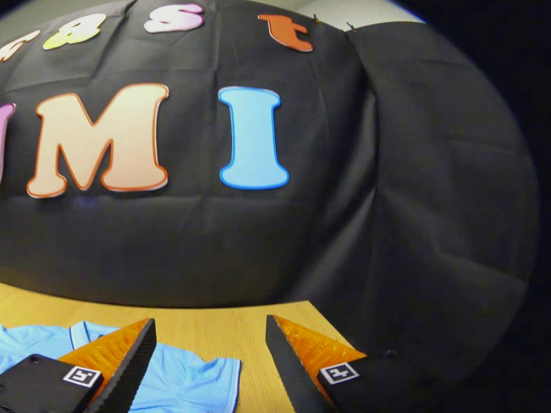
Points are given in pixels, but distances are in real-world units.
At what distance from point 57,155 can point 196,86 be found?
0.38 metres

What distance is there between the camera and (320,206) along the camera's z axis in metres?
0.61

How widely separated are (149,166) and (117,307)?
39.4 cm

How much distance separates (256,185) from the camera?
0.52 metres

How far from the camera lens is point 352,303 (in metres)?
0.70

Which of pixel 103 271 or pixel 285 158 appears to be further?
pixel 285 158

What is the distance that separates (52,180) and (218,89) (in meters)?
0.48

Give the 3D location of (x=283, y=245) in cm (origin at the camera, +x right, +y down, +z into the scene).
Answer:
(2.2, 11.4, 56.6)

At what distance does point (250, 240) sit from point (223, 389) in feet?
1.23

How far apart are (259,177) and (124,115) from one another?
0.36m

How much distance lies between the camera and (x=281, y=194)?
0.55 meters

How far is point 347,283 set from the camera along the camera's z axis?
2.221ft

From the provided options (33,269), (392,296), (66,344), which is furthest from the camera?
(392,296)

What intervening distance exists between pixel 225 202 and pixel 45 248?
1.544ft

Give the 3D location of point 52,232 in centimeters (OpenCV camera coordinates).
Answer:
(-49.0, 5.7, 29.9)

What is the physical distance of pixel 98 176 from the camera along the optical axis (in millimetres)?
350

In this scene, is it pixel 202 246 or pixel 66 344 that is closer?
pixel 66 344

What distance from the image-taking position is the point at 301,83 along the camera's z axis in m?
0.59

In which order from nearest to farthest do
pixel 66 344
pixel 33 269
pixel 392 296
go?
pixel 66 344 < pixel 33 269 < pixel 392 296

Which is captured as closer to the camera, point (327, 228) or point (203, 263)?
point (203, 263)

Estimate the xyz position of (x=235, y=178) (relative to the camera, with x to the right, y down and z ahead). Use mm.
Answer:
(-89, -72, 495)

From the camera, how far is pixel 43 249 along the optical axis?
0.937 ft

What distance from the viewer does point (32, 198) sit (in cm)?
26.2
